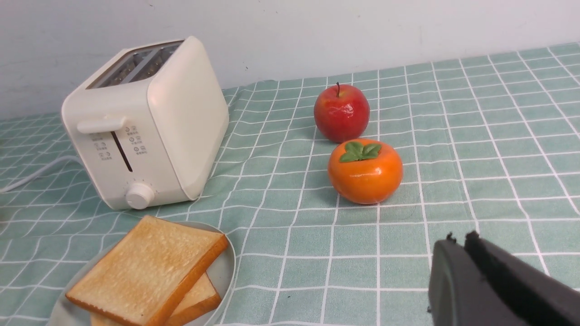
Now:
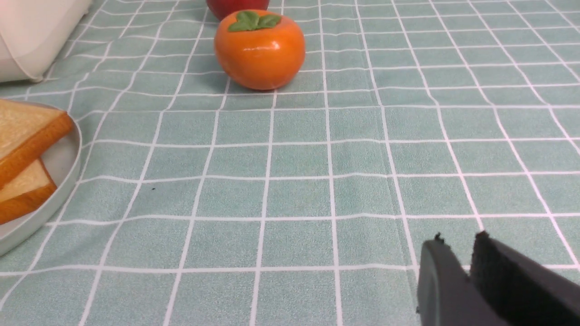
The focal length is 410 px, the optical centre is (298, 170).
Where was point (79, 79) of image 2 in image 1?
[224, 198]
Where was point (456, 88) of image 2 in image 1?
[546, 199]
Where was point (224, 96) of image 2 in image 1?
[335, 209]
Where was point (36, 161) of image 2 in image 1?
[204, 274]
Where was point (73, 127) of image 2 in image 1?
[228, 244]
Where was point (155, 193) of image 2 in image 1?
[290, 300]
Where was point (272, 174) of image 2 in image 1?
[382, 286]
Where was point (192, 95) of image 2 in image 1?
[311, 210]
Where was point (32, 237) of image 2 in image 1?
out of view
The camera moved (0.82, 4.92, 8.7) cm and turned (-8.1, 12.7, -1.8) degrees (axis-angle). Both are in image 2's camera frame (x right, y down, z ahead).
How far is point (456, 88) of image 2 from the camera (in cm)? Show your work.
Match in image 1: (546, 199)
Lens distortion: small
Corrected for the turn = (546, 199) rotated by (8.1, -12.7, 1.8) degrees = (435, 146)
Disparity in y = 146 - 88 = 58 px
Pixels from centre = 146 - 170 = -24 px
Depth = (focal length · move down - pixels from centre · move ahead) / disparity = (410 · 4.92 - (-24) · 8.7) / 58 = (2017.2 - (-208.8)) / 58 = 2226 / 58 = 38.4 cm
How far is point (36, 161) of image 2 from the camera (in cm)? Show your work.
Match in image 1: (204, 274)
Lens distortion: small
Corrected for the turn = (204, 274) rotated by (8.1, -12.7, 1.8) degrees = (103, 215)
Disparity in x = 103 - 36 = 67 px
Pixels from centre = 103 - 298 = -195 px
Depth = (focal length · move right - pixels from centre · move ahead) / disparity = (410 · 0.82 - (-195) · 8.7) / 67 = (336.2 - (-1696.5)) / 67 = 2032.7 / 67 = 30.3 cm
